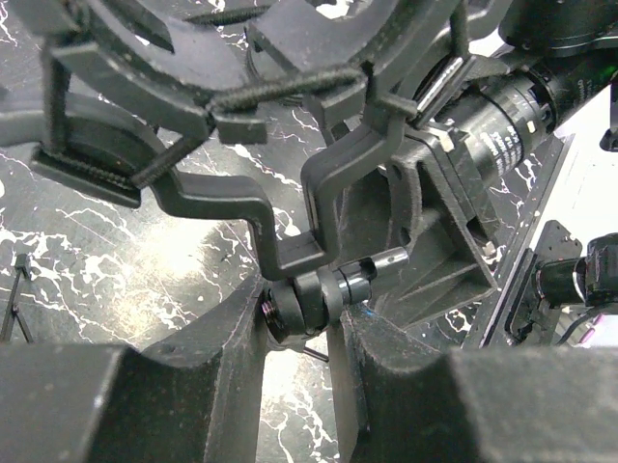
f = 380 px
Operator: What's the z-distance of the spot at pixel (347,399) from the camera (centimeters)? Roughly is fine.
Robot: 8 centimeters from the camera.
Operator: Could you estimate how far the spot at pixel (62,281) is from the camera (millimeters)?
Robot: 338 millimeters.
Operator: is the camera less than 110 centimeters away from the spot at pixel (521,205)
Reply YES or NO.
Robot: YES
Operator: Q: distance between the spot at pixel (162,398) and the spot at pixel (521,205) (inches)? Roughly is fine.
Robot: roughly 24 inches
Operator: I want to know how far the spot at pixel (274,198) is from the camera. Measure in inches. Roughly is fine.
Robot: 17 inches.
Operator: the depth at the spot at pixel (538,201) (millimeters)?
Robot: Looks like 569 millimeters.
